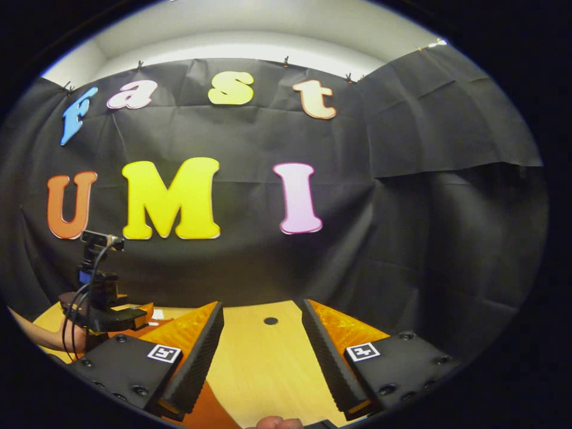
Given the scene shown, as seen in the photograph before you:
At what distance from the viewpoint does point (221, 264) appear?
2.113 feet

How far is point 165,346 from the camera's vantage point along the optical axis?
6.0 centimetres

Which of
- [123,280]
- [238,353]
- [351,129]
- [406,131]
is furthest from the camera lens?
[351,129]

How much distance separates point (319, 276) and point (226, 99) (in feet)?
3.317

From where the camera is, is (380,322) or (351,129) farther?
(351,129)

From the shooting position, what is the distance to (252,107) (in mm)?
726

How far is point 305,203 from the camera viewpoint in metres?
0.769

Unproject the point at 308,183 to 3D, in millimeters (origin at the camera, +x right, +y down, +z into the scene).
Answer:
(94, -147, 778)

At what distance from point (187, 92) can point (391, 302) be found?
1.413 meters

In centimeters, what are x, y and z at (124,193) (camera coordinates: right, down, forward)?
(-57.9, -9.4, 50.5)

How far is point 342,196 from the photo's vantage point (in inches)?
32.39

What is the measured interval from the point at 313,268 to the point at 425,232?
1.698 ft

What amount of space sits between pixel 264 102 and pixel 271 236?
0.695m

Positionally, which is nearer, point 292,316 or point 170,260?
point 170,260

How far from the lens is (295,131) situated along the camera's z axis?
2.585 feet

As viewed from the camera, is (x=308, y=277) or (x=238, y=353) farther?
(x=308, y=277)

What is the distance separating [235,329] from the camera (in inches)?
20.60

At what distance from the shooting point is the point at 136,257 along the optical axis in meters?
0.517

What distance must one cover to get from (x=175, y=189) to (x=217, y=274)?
1.267 ft

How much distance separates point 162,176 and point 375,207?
3.035ft

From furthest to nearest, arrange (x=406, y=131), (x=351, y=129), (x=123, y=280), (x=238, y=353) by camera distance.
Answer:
(x=351, y=129) → (x=406, y=131) → (x=123, y=280) → (x=238, y=353)

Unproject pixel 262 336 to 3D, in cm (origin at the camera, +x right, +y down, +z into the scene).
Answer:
(-6.4, 45.1, 50.0)

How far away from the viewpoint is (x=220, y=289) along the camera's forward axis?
25.92 inches
